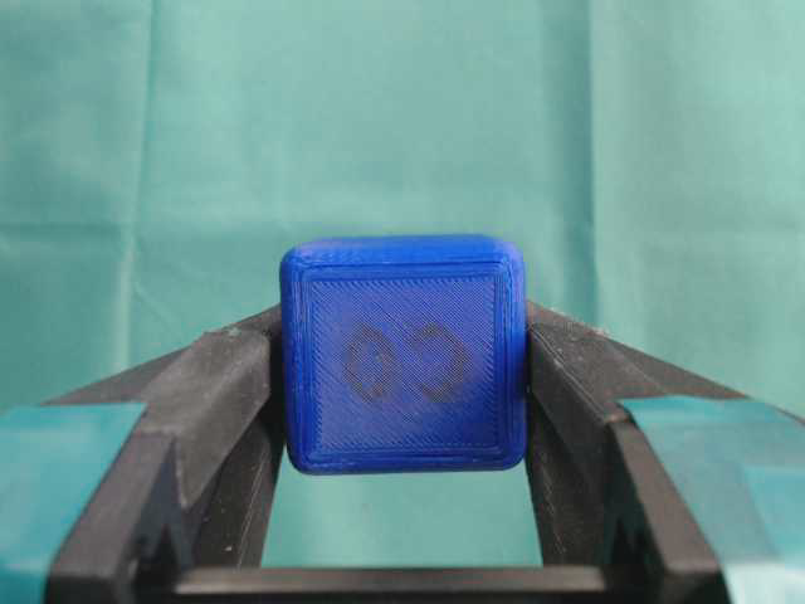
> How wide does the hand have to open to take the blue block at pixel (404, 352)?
About 4 centimetres.
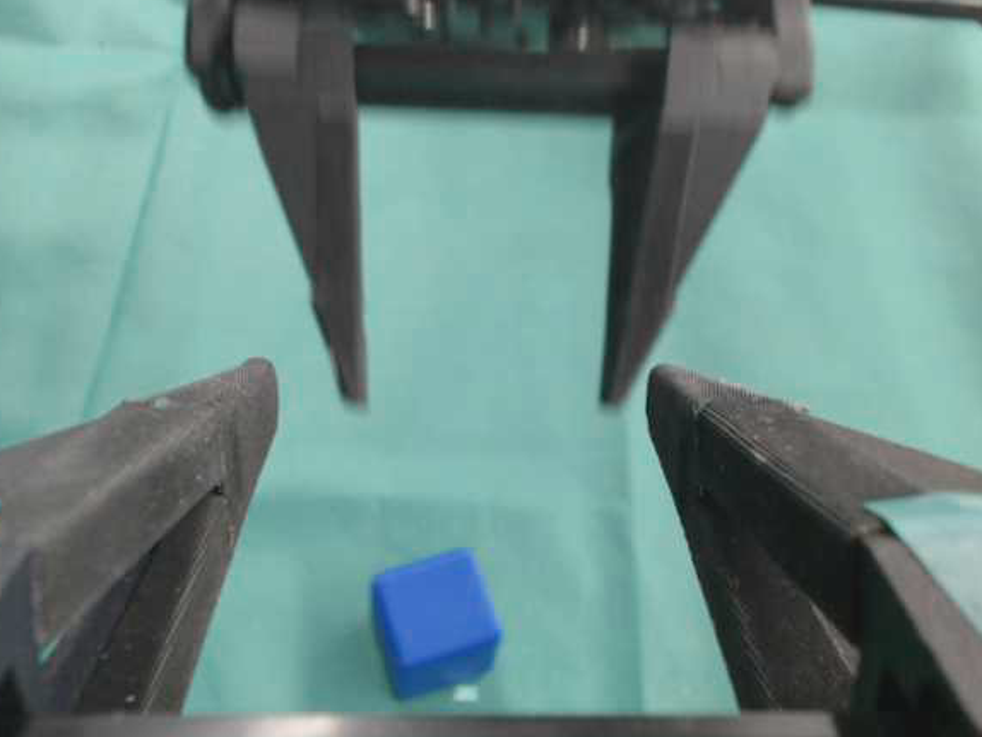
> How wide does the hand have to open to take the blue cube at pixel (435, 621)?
About 4 centimetres.
